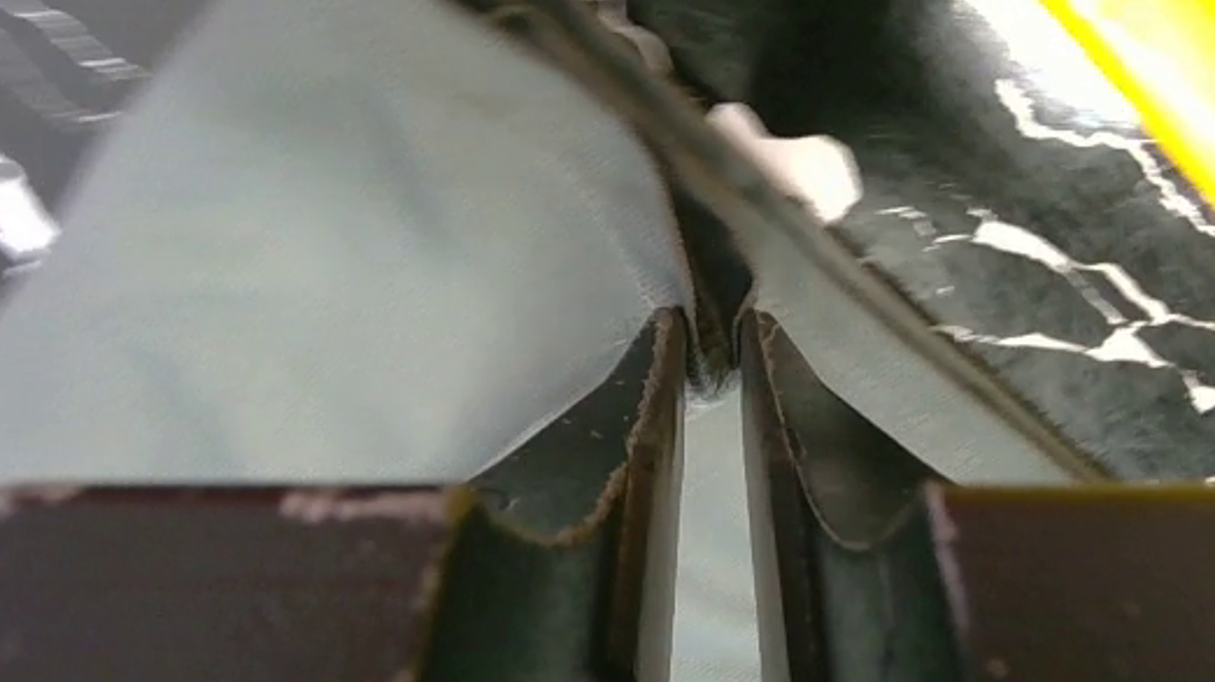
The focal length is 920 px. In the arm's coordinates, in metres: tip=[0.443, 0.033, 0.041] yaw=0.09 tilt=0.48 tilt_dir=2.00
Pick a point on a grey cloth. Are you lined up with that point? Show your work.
Grey cloth: pixel (364, 240)
Spot straight below the gripper: (736, 259)
Gap right in the image: about -0.074 m
Gap up in the image: about 0.000 m
Image right, in the arm's axes = (cos(yaw), sin(yaw)) = (cos(0.09), sin(0.09)) = (0.996, 0.090)
Image up, in the arm's axes = (-sin(yaw), cos(yaw)) = (-0.090, 0.996)
Move = gap right * image right + gap up * image up = -0.074 * (0.996, 0.090) + 0.000 * (-0.090, 0.996) = (-0.074, -0.007) m
Goal = tip + move = (0.443, 0.033) + (-0.074, -0.007) = (0.369, 0.026) m
Distance to move = sqrt((-0.074)^2 + (-0.007)^2) = 0.074 m
Lined up (within 0.02 m)? 0.074 >= 0.02, so no
